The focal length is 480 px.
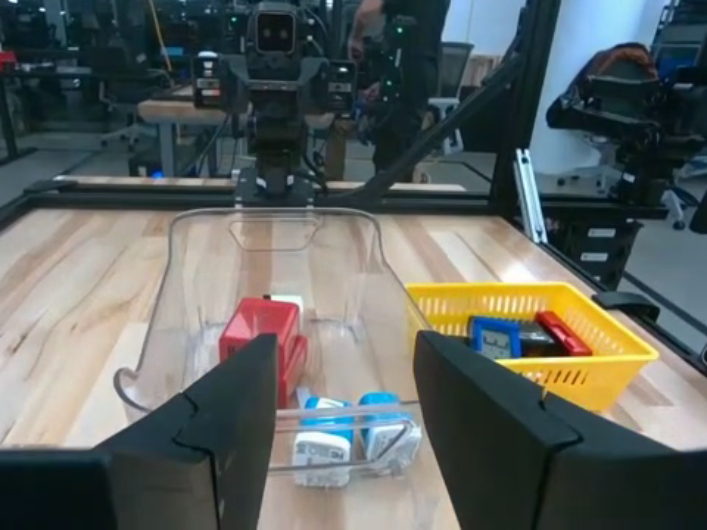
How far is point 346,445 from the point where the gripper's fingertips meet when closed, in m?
0.193

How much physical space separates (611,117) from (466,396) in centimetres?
94.4

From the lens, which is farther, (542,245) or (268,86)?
(542,245)

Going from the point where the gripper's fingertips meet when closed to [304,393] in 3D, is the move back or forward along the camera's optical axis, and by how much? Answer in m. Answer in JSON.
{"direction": "forward", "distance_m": 0.260}

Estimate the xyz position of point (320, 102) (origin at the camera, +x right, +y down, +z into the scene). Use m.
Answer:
(-0.040, -0.189, 0.554)

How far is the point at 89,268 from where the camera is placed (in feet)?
1.724

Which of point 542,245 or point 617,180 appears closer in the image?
point 542,245

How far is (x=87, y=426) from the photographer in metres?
0.315

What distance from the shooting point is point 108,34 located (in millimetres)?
4175

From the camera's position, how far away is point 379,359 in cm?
41.4

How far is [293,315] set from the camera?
36.0 centimetres

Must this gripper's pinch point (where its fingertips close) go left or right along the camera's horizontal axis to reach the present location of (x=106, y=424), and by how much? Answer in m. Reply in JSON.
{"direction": "left", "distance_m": 0.173}

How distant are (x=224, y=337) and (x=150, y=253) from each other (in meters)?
0.307

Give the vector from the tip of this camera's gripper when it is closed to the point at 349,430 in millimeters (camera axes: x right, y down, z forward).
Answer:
(-3, 81, 181)

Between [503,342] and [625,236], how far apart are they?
24.38 inches

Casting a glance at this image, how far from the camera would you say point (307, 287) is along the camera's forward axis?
1.674ft

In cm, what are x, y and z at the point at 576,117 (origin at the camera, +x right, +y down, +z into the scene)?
(41.9, -28.0, 94.2)

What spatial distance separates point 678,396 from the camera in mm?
406

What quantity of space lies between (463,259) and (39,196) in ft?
2.114

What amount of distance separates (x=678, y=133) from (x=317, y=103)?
59.0cm

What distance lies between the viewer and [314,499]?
28.6 cm

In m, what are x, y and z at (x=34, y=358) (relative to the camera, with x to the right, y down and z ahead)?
(-0.265, 0.078, 0.370)

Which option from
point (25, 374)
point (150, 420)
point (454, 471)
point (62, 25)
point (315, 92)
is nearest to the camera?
point (150, 420)

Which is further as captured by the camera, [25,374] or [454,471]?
[25,374]

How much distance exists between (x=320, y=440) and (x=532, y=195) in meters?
0.593

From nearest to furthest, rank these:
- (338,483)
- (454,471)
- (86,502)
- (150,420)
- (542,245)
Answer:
(86,502), (150,420), (454,471), (338,483), (542,245)

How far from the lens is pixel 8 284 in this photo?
0.475m
